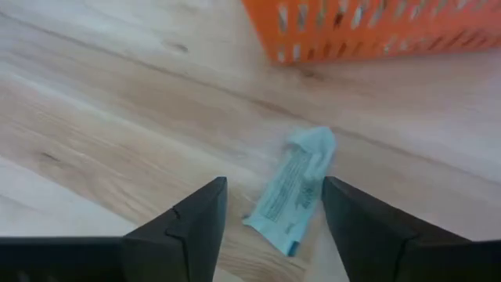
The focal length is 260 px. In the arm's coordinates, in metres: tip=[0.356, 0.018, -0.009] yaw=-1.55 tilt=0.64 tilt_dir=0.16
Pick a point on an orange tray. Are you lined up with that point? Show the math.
Orange tray: pixel (311, 30)
Going straight down, the gripper lands at: (276, 188)
Offset right in the picture ≈ 0.016 m
Offset up in the picture ≈ 0.059 m
Picture right, in the arm's axes = (cos(yaw), sin(yaw)) = (cos(-1.55), sin(-1.55)) = (0.021, -1.000)
Picture up, in the arm's axes = (-sin(yaw), cos(yaw)) = (1.000, 0.021)
Move = offset right · picture right + offset up · picture up = 0.016 · (0.021, -1.000) + 0.059 · (1.000, 0.021) = (0.059, -0.015) m
Goal = tip + move = (0.356, 0.018) + (0.059, -0.015) = (0.415, 0.003) m
Distance to move = √(0.059² + (-0.015)²) = 0.061 m
Lined up (within 0.02 m)? 0.061 ≥ 0.02, so no
